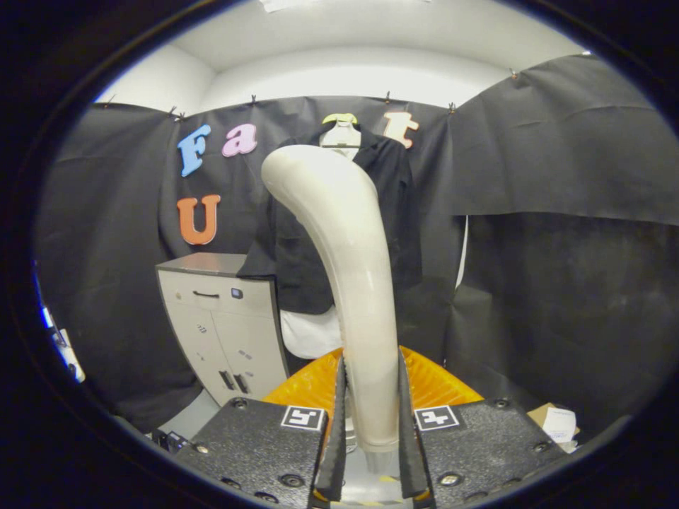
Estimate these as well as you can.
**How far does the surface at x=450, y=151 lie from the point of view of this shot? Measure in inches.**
39.2 in

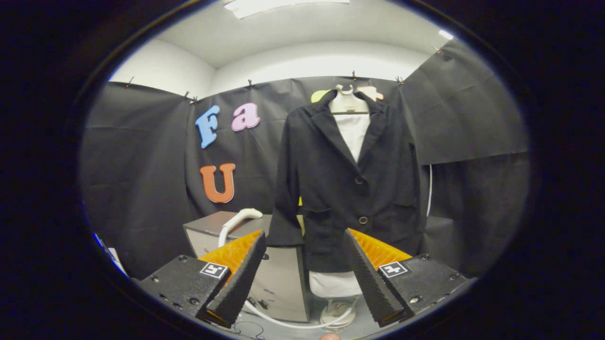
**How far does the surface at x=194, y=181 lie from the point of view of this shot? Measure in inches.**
35.2 in

